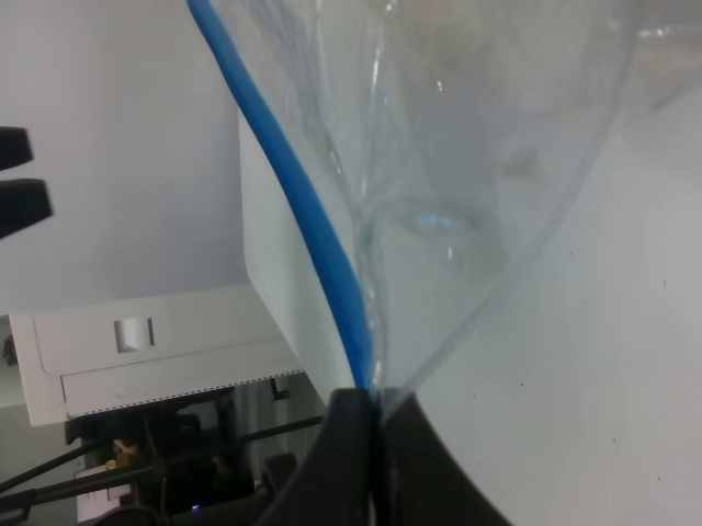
Camera-to-spot at (339, 465) range?
[1] 3.5 inches
[2] 6.4 inches

1

Which lies at a shorter distance from the camera: the spot at (530, 449) or the spot at (429, 195)?
[1] the spot at (530, 449)
[2] the spot at (429, 195)

1

If I'm looking through this camera, how far away is the spot at (551, 415)?
[1] 10.8 inches
[2] 23.2 inches
[3] 49.5 inches

1

Which sits closer to the camera, the spot at (126, 442) or the spot at (502, 397), in this frame?
[1] the spot at (126, 442)
[2] the spot at (502, 397)

2

